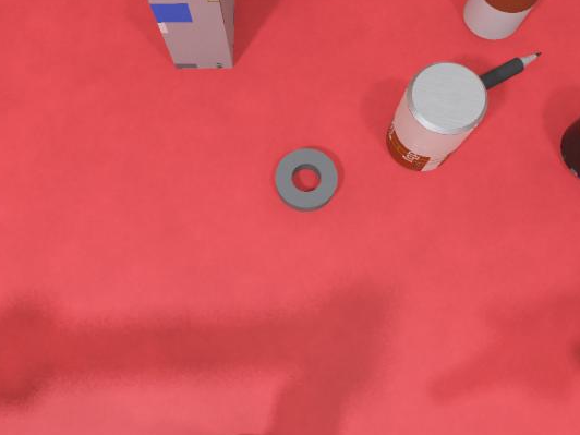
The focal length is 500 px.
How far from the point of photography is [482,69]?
59.1cm

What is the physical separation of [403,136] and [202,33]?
0.237 metres

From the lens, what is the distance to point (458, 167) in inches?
22.11

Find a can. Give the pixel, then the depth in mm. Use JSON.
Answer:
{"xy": [435, 116], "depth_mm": 457}

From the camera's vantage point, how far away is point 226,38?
53.2 cm

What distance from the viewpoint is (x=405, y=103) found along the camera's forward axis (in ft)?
1.551

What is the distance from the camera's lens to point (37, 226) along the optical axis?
1.783 feet

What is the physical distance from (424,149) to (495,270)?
0.153 m

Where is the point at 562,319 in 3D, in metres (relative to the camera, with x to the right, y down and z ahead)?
(0.278, 0.105, 0.522)

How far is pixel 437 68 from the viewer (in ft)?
1.537

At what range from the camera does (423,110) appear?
0.458 meters

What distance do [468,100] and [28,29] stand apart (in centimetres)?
52.2

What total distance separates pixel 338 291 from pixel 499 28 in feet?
1.148

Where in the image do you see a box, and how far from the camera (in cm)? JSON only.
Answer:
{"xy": [192, 5], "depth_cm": 47.9}

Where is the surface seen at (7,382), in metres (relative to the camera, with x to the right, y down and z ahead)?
(-0.292, 0.170, 0.504)

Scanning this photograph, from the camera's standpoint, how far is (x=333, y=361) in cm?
51.1
